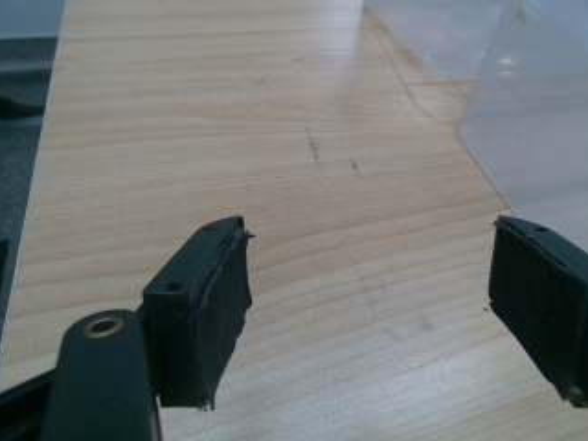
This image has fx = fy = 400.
farther from viewpoint the spot at pixel (489, 254) vs the spot at pixel (61, 135) = The spot at pixel (61, 135)
3D distance between the spot at pixel (61, 135) and the spot at pixel (520, 282) = 0.243 meters
3D dist the spot at pixel (513, 65) to the spot at pixel (124, 192) = 0.211 meters
closer to viewer the spot at pixel (513, 65) vs the spot at pixel (520, 282) = The spot at pixel (520, 282)
camera range to the spot at pixel (215, 182) = 0.218 meters
the spot at pixel (124, 192) distance from lens = 0.211 meters
distance from the spot at pixel (489, 254) to the spot at pixel (465, 237) = 0.014 meters
